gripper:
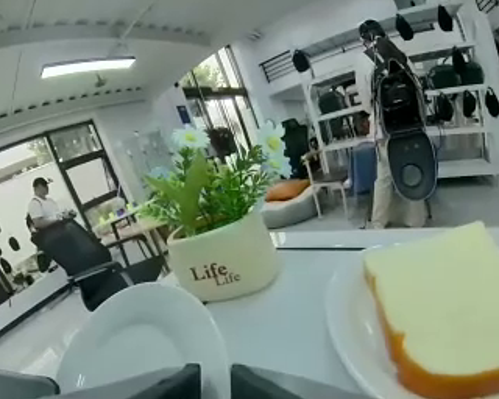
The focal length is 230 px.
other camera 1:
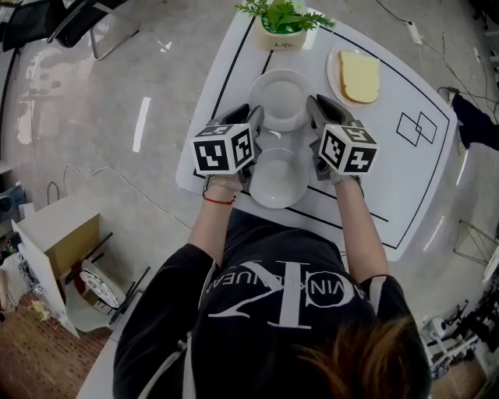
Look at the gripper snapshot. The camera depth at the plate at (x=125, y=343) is 4.8 in.
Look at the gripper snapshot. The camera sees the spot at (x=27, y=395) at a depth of 2.5 in.
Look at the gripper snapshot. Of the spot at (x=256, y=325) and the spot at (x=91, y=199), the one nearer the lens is the spot at (x=256, y=325).
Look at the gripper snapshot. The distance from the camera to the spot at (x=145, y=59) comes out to 132.8 in.
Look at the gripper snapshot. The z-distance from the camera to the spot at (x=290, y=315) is 7.3 in.
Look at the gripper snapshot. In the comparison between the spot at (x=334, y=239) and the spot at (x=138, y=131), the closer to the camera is the spot at (x=334, y=239).
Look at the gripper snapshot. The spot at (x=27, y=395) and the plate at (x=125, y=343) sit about 2.8 in from each other.
